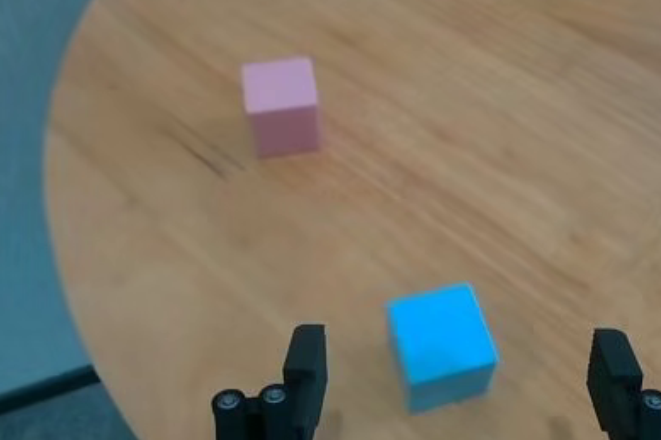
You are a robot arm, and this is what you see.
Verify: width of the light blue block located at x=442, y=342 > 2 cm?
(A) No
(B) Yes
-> B
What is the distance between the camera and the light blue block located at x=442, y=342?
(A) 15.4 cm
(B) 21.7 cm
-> B
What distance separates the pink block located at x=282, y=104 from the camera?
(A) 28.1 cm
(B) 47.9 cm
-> A
